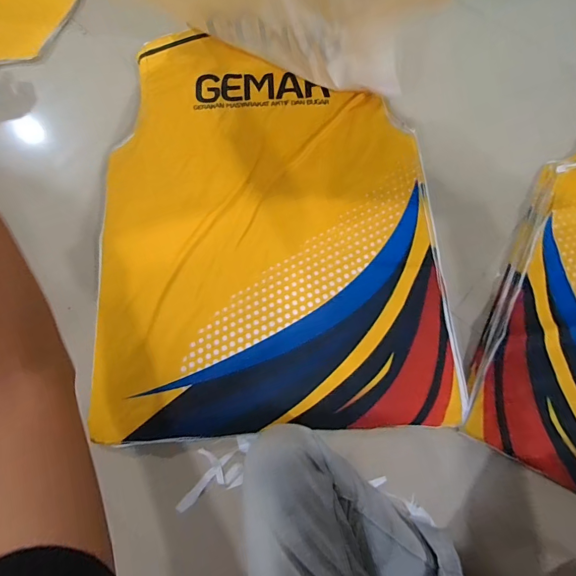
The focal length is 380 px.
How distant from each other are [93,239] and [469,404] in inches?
28.06

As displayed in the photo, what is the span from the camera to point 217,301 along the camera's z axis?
647 millimetres

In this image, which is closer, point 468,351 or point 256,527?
point 256,527

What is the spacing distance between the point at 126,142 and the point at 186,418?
50.8cm

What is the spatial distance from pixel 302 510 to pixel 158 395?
10.50 inches

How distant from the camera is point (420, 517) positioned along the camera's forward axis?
633 mm

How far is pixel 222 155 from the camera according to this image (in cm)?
69.2

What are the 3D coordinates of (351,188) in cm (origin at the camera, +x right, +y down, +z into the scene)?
(11.4, -18.5, 69.0)

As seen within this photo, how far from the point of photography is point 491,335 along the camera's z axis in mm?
675

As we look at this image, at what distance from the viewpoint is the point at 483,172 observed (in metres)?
0.723

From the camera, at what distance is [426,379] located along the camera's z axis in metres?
0.643

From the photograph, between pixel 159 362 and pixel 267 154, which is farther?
pixel 267 154

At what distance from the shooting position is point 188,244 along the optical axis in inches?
26.08

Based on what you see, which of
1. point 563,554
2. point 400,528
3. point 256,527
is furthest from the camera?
point 563,554

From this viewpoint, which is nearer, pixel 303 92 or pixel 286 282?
pixel 286 282

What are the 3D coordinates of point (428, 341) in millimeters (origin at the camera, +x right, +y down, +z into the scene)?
(227, 83, 650)

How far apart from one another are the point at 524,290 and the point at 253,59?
2.186 ft

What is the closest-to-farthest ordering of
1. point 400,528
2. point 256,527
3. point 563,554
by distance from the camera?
point 256,527 → point 400,528 → point 563,554

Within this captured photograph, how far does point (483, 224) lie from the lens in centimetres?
72.8

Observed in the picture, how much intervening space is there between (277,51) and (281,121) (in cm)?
12.9

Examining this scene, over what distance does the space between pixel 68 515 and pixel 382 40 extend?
756mm

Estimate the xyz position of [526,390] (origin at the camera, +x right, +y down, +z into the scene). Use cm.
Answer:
(37.7, 15.8, 65.2)

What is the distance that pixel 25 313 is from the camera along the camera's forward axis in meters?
0.273
